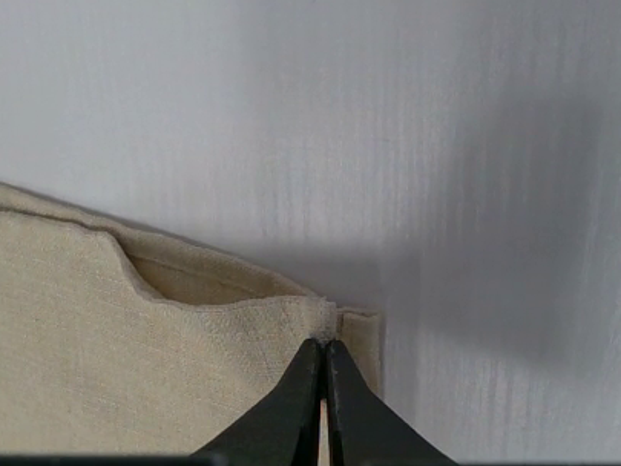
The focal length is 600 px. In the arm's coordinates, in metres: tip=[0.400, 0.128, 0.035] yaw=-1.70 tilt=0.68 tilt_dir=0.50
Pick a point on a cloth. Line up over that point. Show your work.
Cloth: at (14, 321)
Going straight down, the gripper lands at: (348, 329)
Gap right in the image ≈ -0.140 m
Gap up in the image ≈ -0.025 m
Image right, in the arm's axes = (cos(yaw), sin(yaw)) = (cos(-1.70), sin(-1.70)) = (-0.129, -0.992)
Image up, in the arm's axes = (-sin(yaw), cos(yaw)) = (0.992, -0.129)
Move = gap right · image right + gap up · image up = -0.140 · (-0.129, -0.992) + (-0.025) · (0.992, -0.129) = (-0.007, 0.142) m
Goal = tip + move = (0.400, 0.128) + (-0.007, 0.142) = (0.393, 0.270) m
Length of the move = √((-0.007)² + 0.142²) = 0.142 m
Already lined up (within 0.02 m)? 0.142 ≥ 0.02, so no
